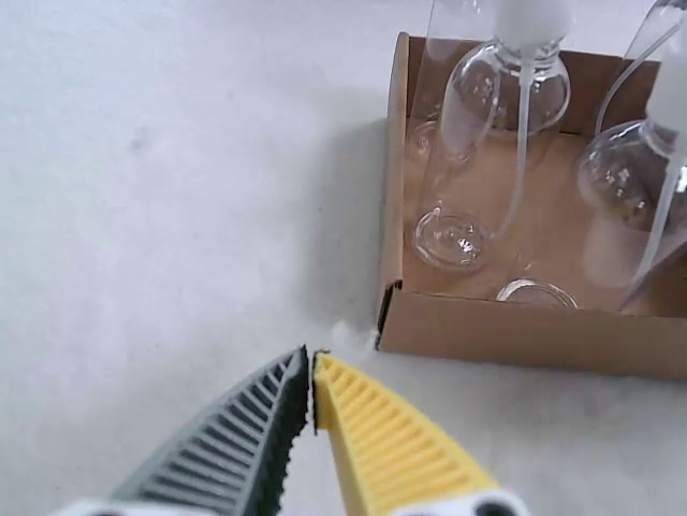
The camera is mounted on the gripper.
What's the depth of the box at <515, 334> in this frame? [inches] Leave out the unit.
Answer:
8.9
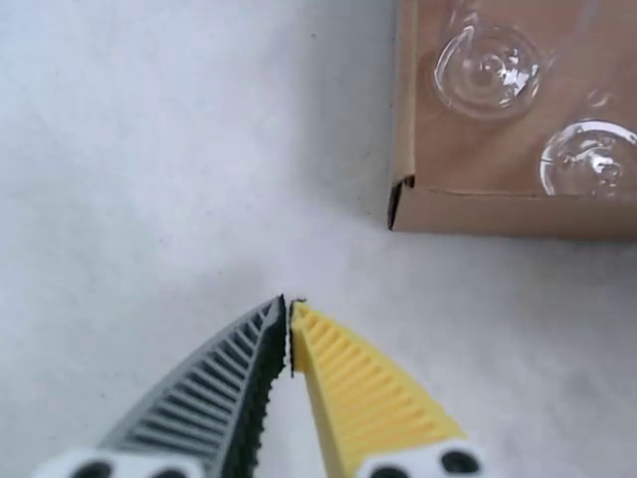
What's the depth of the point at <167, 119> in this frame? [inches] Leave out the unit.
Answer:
7.6
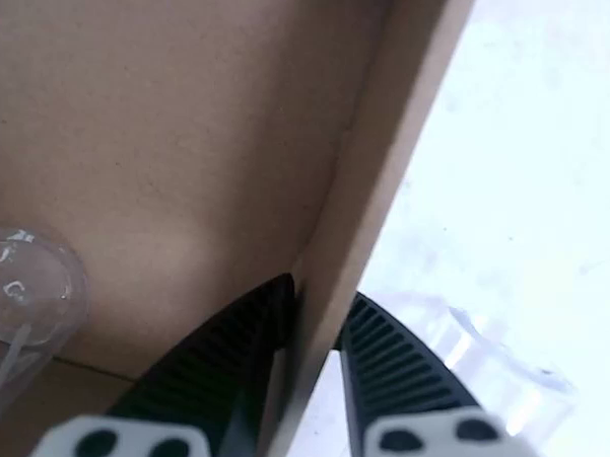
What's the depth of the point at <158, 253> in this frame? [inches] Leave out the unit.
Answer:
6.0
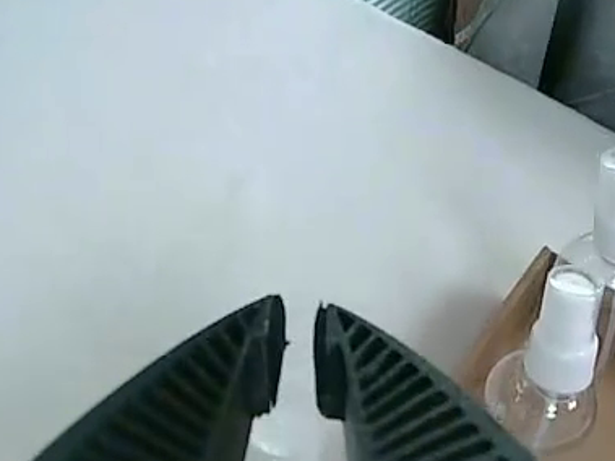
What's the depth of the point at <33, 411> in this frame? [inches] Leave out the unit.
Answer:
14.4
